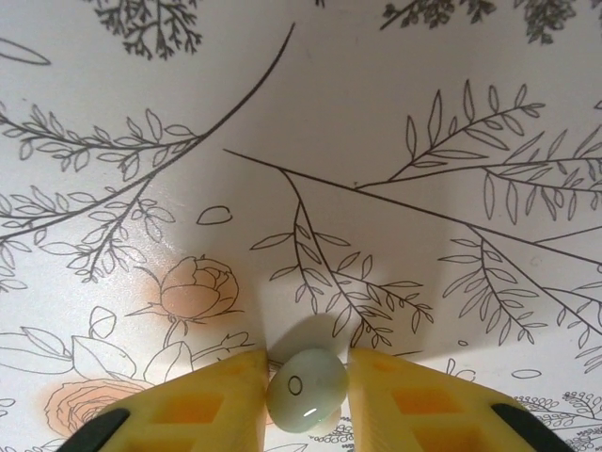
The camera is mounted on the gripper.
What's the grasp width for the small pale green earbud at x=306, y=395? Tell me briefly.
The estimated width of the small pale green earbud at x=306, y=395 is 1.8 centimeters.
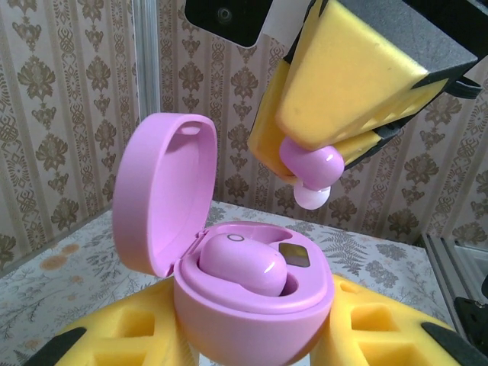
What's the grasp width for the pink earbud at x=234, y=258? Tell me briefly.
The estimated width of the pink earbud at x=234, y=258 is 1.2 centimeters.
